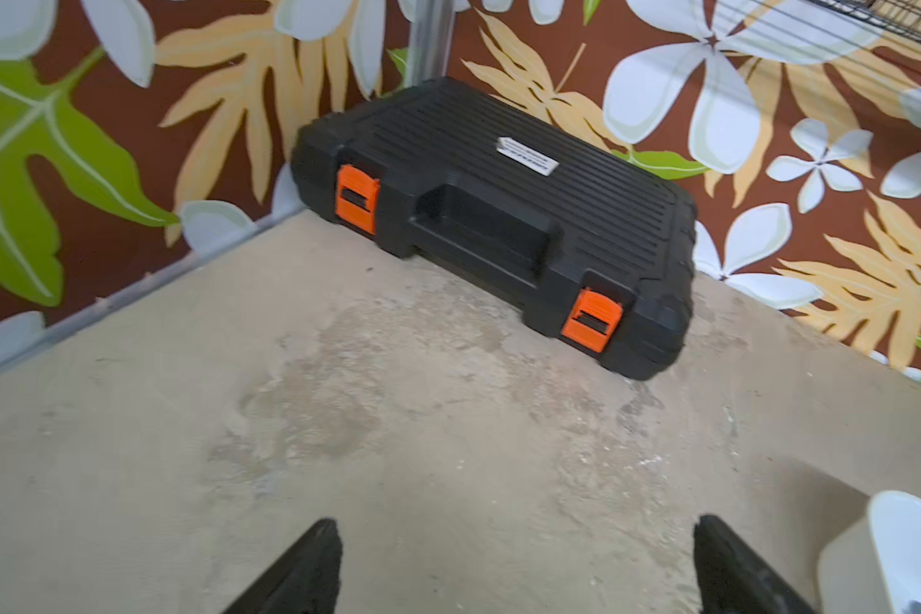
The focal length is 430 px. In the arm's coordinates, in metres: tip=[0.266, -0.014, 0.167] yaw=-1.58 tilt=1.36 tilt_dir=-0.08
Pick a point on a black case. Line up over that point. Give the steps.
Black case: pixel (588, 227)
Spot straight below the gripper: below the picture
Error right in the picture ≈ 0.086 m
Error up in the picture ≈ 0.290 m
Picture right, in the arm's axes = (cos(yaw), sin(yaw)) = (cos(-1.58), sin(-1.58)) = (-0.009, -1.000)
Picture up, in the arm's axes = (-sin(yaw), cos(yaw)) = (1.000, -0.009)
Move = error right · picture right + error up · picture up = 0.086 · (-0.009, -1.000) + 0.290 · (1.000, -0.009) = (0.289, -0.089) m
Goal = tip + move = (0.266, -0.014) + (0.289, -0.089) = (0.555, -0.103) m
Length of the move = √(0.289² + (-0.089)²) = 0.302 m
Already lined up (within 0.02 m)? 0.302 ≥ 0.02, so no
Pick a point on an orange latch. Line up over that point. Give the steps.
Orange latch: pixel (597, 312)
Spot straight below the gripper: below the picture
Error right in the picture ≈ 0.094 m
Error up in the picture ≈ 0.213 m
Picture right, in the arm's axes = (cos(yaw), sin(yaw)) = (cos(-1.58), sin(-1.58)) = (-0.009, -1.000)
Picture up, in the arm's axes = (-sin(yaw), cos(yaw)) = (1.000, -0.009)
Move = error right · picture right + error up · picture up = 0.094 · (-0.009, -1.000) + 0.213 · (1.000, -0.009) = (0.212, -0.096) m
Goal = tip + move = (0.266, -0.014) + (0.212, -0.096) = (0.478, -0.110) m
Length of the move = √(0.212² + (-0.096)²) = 0.233 m
Already lined up (within 0.02 m)? 0.233 ≥ 0.02, so no
